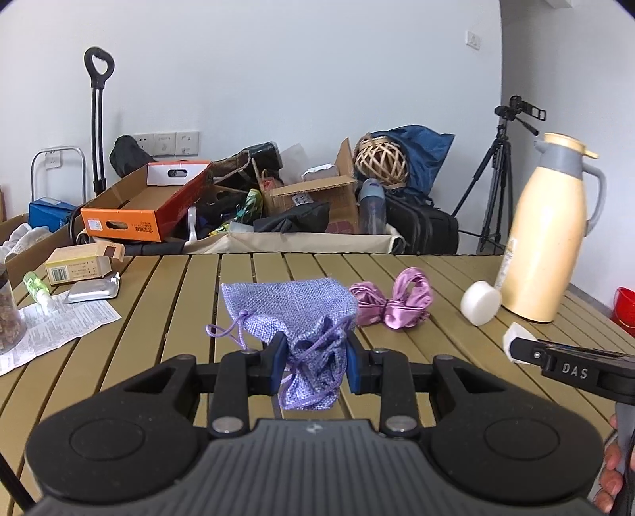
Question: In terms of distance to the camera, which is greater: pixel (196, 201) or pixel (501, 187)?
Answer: Pixel (501, 187).

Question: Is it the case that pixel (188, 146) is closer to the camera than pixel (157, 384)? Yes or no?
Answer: No.

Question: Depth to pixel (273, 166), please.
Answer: 35.6 inches from the camera.

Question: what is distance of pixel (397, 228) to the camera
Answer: Approximately 28.8 inches.

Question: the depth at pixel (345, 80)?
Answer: Roughly 38.3 inches from the viewpoint.

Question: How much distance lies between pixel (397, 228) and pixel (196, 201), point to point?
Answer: The distance is about 20.5 inches.

